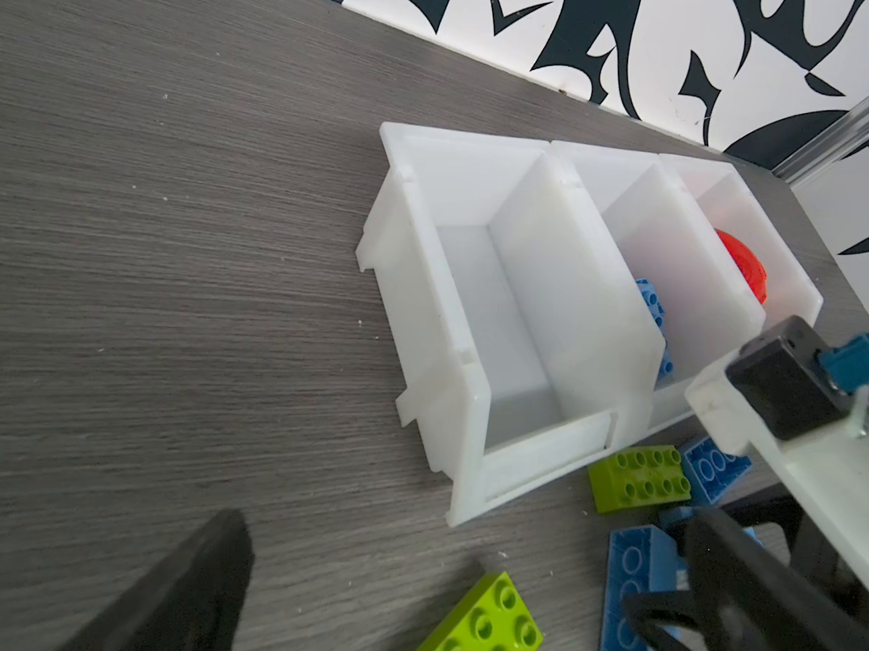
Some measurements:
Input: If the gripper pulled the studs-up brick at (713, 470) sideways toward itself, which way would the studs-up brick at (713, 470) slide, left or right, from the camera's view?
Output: Left.
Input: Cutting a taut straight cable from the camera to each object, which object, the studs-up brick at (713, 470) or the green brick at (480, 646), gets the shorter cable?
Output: The green brick.
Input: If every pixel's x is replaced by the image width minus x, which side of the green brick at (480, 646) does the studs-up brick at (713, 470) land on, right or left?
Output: Left.
